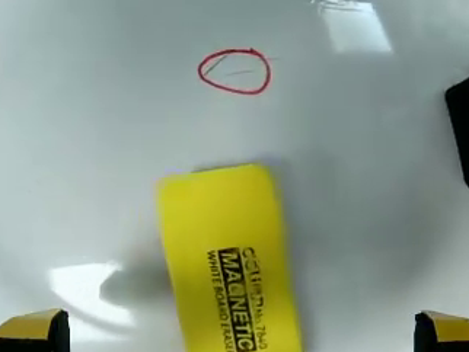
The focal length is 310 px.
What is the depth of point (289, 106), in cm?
15.7
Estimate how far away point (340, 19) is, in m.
0.170
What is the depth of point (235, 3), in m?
0.164
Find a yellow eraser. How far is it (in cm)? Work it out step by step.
Location: (223, 232)
Opposite edges: (176, 300), (289, 281)
Span in the image = sqrt((289 - 176)**2 + (300 - 281)**2) = 115 px
Real span ~ 4.6 cm
Depth = focal length * real span / span in the image = 310 * 4.6 / 115 = 12.4 cm
